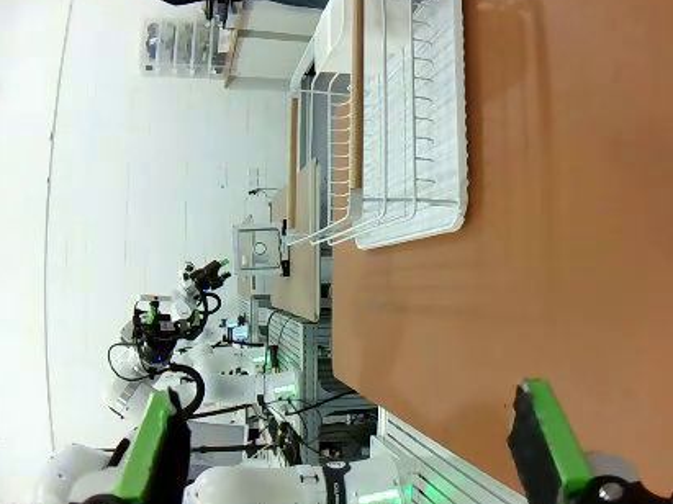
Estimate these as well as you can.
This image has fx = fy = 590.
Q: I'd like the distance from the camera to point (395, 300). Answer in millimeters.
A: Its depth is about 1012 millimeters.
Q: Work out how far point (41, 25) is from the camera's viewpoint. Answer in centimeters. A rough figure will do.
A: Around 313 centimeters.
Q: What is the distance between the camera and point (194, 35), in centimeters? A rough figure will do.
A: 334 centimeters or so.
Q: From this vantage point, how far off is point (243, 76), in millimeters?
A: That's 3447 millimeters.
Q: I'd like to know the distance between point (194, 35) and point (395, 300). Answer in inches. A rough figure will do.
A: 113 inches
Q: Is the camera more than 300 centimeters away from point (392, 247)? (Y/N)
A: N.
